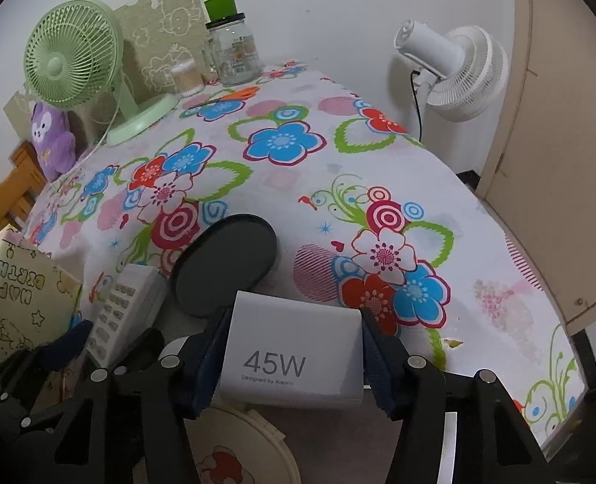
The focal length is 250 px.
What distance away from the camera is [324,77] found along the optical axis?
35.1 cm

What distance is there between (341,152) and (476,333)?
0.178 metres

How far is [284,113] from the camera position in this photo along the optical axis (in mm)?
280

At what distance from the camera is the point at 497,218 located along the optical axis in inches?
38.02

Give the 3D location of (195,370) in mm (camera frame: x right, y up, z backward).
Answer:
(-32, -41, -69)

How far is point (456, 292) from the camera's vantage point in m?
0.125

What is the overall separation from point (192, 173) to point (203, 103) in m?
0.221

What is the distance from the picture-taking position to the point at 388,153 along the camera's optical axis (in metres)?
0.206

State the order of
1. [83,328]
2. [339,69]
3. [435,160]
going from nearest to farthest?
1. [83,328]
2. [435,160]
3. [339,69]

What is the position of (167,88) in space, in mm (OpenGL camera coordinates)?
(-302, 362, -454)

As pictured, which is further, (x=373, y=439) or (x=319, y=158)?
(x=319, y=158)

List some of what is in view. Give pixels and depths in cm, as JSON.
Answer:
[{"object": "round cream lid", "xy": [238, 459], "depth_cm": 6.7}, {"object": "white box", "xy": [295, 361], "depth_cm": 8.9}]

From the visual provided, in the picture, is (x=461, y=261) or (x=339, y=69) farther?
(x=339, y=69)

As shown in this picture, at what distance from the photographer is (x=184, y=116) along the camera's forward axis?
34.5cm

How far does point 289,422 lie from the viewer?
100 mm

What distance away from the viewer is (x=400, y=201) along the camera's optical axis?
6.73 inches

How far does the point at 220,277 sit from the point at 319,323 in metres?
0.068

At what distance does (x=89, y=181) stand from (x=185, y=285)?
340mm
